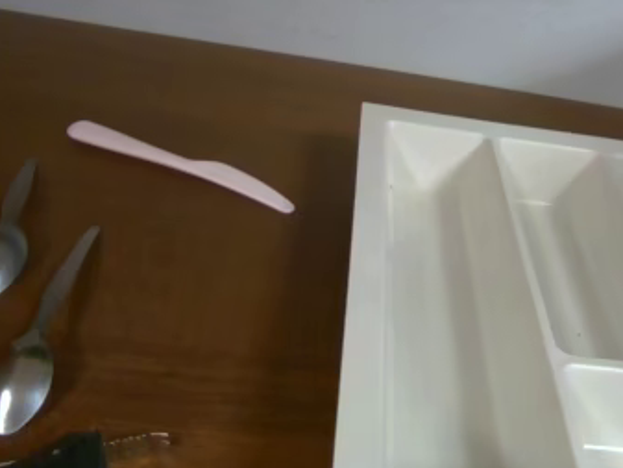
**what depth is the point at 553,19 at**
~54.2 cm.

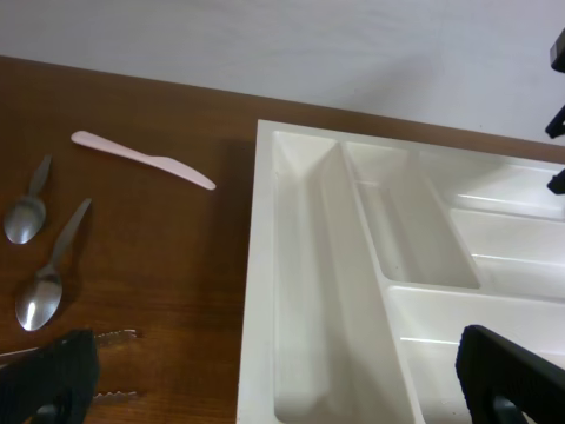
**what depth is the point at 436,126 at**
~62.0 cm.

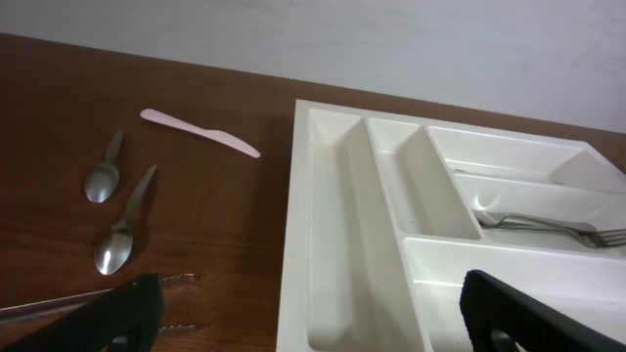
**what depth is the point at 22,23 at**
~53.0 cm.

